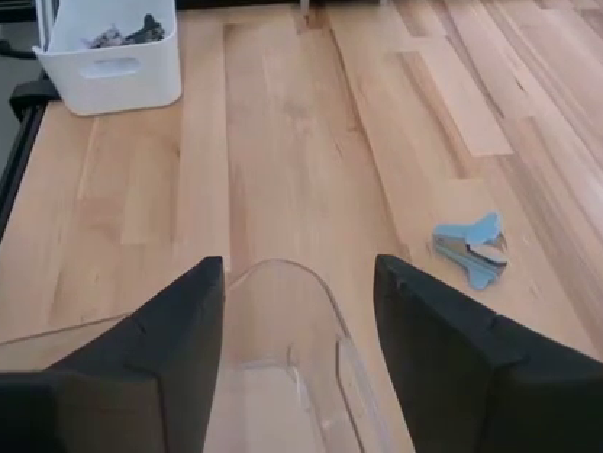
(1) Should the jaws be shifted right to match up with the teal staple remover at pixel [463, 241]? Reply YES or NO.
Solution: YES
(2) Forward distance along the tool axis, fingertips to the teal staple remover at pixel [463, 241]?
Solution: around 8.8 in
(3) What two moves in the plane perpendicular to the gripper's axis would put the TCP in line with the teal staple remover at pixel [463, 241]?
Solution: 5.6 in right and 4.0 in down
